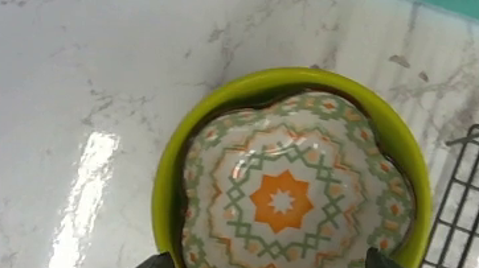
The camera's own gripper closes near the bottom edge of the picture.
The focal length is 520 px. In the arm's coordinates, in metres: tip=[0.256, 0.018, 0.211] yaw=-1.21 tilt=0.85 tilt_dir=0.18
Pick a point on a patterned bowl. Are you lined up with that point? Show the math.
Patterned bowl: pixel (290, 172)
Going straight down, the gripper lands at: (230, 228)
Error right in the image ≈ 0.028 m
Error up in the image ≈ 0.026 m
Image right, in the arm's axes = (cos(yaw), sin(yaw)) = (cos(-1.21), sin(-1.21)) = (0.353, -0.936)
Image up, in the arm's axes = (-sin(yaw), cos(yaw)) = (0.936, 0.353)
Move = error right * image right + error up * image up = 0.028 * (0.353, -0.936) + 0.026 * (0.936, 0.353) = (0.034, -0.017) m
New position = tip + move = (0.256, 0.018) + (0.034, -0.017) = (0.290, 0.001) m
Distance to move = sqrt(0.034^2 + (-0.017)^2) = 0.038 m
Lined up (within 0.02 m)? 0.038 >= 0.02, so no
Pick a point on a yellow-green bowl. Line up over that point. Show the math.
Yellow-green bowl: pixel (258, 89)
Going straight down, the gripper lands at: (230, 228)
Error right in the image ≈ 0.010 m
Error up in the image ≈ 0.060 m
Image right, in the arm's axes = (cos(yaw), sin(yaw)) = (cos(-1.21), sin(-1.21)) = (0.353, -0.936)
Image up, in the arm's axes = (-sin(yaw), cos(yaw)) = (0.936, 0.353)
Move = error right * image right + error up * image up = 0.010 * (0.353, -0.936) + 0.060 * (0.936, 0.353) = (0.060, 0.012) m
New position = tip + move = (0.256, 0.018) + (0.060, 0.012) = (0.316, 0.030) m
Distance to move = sqrt(0.060^2 + 0.012^2) = 0.061 m
Lined up before moving (within 0.02 m)? 0.061 >= 0.02, so no
